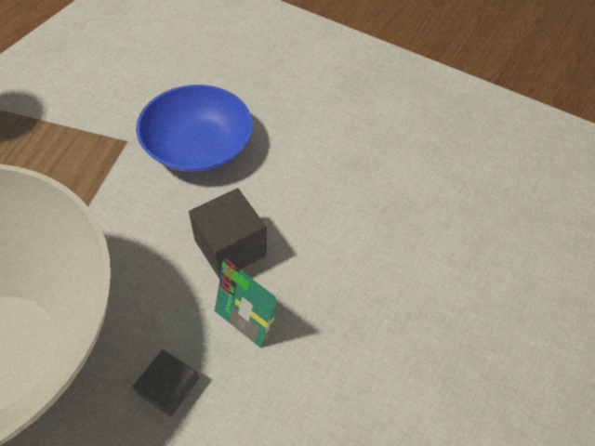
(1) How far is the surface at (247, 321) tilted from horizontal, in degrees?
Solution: 74
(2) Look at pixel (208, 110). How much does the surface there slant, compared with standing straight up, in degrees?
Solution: 48
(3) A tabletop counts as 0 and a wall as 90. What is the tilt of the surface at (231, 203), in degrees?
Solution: 0
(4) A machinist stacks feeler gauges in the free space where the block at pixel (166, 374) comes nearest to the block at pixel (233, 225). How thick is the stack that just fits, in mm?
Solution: 72
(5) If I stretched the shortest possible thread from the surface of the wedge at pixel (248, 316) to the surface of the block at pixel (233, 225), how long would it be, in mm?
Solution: 16
